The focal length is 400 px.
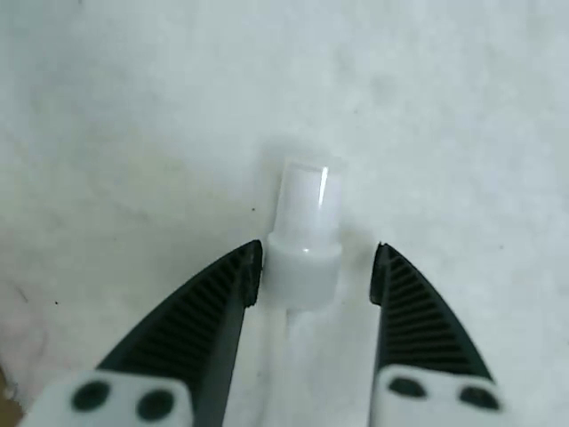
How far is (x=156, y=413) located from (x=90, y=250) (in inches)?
3.39

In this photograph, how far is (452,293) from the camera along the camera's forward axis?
133mm

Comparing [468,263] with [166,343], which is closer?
[166,343]

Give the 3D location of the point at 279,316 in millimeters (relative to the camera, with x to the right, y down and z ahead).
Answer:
(0, 39, 145)

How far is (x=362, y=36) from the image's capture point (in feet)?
0.365

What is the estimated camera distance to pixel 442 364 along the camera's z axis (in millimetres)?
84

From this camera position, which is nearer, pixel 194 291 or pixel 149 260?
pixel 194 291

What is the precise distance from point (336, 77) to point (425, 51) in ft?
0.081

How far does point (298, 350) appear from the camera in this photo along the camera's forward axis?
148mm

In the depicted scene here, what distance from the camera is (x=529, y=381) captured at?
5.57 inches

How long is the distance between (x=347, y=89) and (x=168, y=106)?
5.4cm

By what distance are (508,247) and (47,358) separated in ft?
0.578

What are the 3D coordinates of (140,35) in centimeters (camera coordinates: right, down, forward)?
(-4.1, -5.0, 11.8)

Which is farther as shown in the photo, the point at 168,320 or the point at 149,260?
the point at 149,260

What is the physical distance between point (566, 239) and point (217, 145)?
111 mm

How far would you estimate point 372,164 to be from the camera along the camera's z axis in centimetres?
12.3

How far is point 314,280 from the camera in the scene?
128 millimetres

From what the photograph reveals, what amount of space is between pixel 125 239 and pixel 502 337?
133 millimetres

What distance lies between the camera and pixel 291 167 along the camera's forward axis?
0.124m

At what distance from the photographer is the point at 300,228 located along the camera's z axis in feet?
0.412

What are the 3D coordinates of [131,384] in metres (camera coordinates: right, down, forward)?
(-0.028, 0.033, 0.076)
